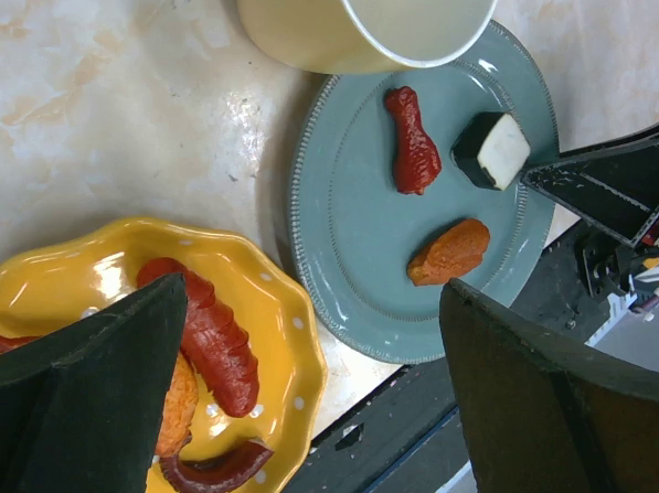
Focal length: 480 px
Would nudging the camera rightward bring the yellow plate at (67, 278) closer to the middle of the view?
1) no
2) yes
1) no
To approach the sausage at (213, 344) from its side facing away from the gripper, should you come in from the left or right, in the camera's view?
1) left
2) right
1) left
